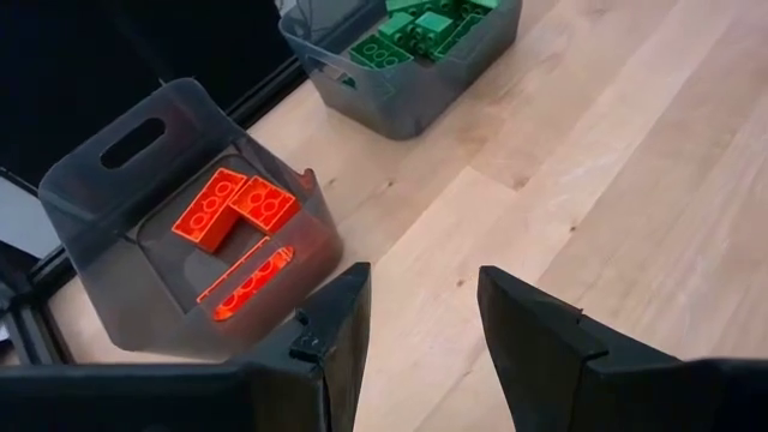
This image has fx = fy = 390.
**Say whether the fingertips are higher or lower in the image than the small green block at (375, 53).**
lower

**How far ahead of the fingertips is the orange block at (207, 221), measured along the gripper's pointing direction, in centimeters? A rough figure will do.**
18 centimeters

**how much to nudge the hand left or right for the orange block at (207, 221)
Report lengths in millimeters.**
left: 149 millimeters

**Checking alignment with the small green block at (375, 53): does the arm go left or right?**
left

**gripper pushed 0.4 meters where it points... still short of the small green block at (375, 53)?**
no

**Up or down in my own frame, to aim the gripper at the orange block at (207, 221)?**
down

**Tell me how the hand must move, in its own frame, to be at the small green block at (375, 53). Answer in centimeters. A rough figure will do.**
left: 2 centimeters; up: 8 centimeters; forward: 29 centimeters

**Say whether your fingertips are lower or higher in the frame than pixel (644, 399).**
higher

